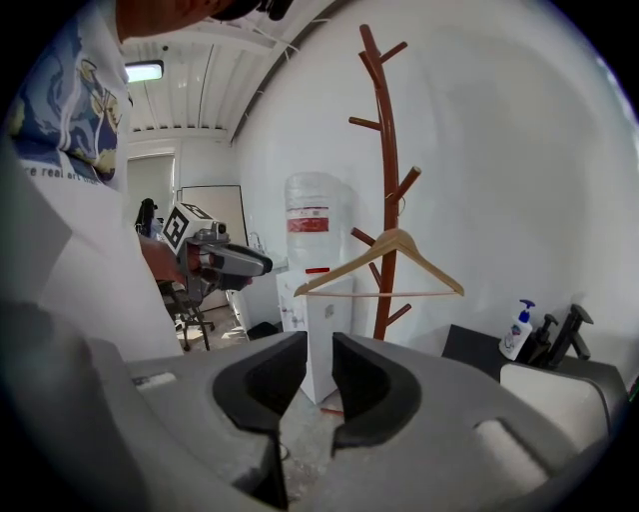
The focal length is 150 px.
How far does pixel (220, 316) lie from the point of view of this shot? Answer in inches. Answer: Approximately 67.1 in.
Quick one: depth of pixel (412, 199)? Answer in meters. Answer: Approximately 0.462 m.
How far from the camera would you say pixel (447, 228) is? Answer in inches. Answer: Approximately 15.5 in.
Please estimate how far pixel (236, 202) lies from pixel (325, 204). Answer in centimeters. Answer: Approximately 216.7 cm.
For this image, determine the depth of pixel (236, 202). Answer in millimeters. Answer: Approximately 2136 mm.
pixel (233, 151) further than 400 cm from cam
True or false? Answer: False.
